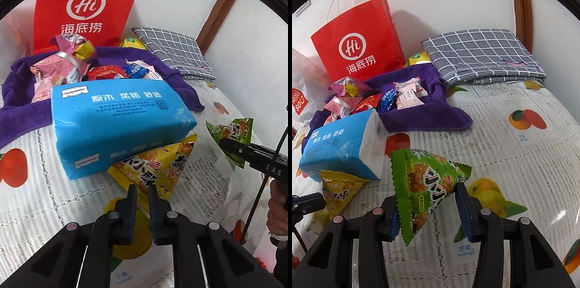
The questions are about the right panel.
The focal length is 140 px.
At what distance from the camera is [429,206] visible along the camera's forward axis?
0.09 meters

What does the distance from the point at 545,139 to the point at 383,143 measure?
0.846ft

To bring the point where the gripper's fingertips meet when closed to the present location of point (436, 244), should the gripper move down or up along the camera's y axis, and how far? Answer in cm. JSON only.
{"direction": "down", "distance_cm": 5.9}

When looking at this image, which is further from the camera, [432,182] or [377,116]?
[377,116]

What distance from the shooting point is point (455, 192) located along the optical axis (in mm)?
107

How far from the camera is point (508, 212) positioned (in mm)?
120

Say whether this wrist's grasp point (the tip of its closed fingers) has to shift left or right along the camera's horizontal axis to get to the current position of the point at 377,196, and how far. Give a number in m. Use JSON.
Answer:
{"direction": "left", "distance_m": 0.073}

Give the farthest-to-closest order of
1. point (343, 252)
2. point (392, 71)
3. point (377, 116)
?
point (392, 71) > point (377, 116) > point (343, 252)

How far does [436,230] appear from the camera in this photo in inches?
4.79

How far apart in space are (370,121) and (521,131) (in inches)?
8.74

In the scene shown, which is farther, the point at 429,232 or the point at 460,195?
the point at 429,232

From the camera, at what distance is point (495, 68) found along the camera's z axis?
0.27 metres

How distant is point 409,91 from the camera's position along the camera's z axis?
0.25m

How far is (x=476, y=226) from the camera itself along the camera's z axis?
6.6cm

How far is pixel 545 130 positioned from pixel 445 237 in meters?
0.22

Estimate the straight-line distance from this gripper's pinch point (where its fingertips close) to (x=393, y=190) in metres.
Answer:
0.06

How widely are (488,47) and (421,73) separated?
0.751ft

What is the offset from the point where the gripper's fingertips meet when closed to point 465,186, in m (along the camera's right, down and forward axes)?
(0.037, 0.005, 0.021)

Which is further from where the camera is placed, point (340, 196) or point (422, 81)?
point (422, 81)

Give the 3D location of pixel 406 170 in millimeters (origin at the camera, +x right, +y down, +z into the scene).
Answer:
(-16, 15, 73)

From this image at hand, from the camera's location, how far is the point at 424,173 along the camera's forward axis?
0.08 metres

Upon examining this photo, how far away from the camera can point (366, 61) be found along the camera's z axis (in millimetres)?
289

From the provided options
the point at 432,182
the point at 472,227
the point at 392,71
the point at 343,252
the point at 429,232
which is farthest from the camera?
the point at 392,71

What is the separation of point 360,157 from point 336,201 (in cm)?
7.3

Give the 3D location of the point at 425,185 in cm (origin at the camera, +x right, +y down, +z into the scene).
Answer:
(-0.7, 2.6, 8.4)

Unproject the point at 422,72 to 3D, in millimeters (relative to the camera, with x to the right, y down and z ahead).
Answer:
(-33, -182, 311)

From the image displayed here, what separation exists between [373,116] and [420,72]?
208 mm
